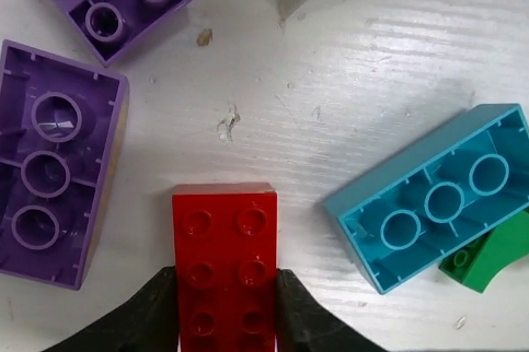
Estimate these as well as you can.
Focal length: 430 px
Operator: Taking rightward in the camera view as positive, is the sideways position of the green brick at [475, 264] minus that of the gripper negative or positive?
Robot: Positive
Operator: Would shoving the small teal brick at [473, 173] leftward bring it closer to the middle of the picture?
Robot: Yes
Operator: Gripper shoves the green brick at [475, 264] sideways, camera view: which way does it go, right or left?
Robot: Right
Operator: Which of the green brick at [475, 264] or the small teal brick at [473, 173] leaves more empty space between itself and the top of the image?
Robot: The green brick
Operator: To push the small teal brick at [473, 173] off the nearer of the photo's left and right edges, which side of it do I poke, left or right?
Robot: Left
